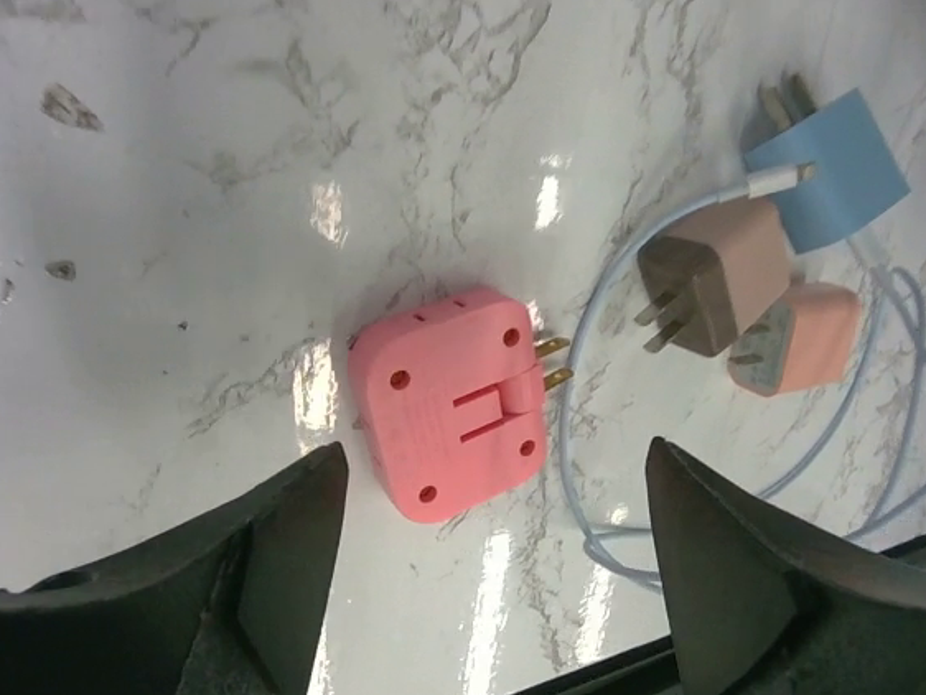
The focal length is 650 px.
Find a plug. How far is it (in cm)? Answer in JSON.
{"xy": [714, 270], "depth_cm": 21.1}
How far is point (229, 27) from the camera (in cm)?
14.1
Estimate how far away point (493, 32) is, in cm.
17.3
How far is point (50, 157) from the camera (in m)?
0.133
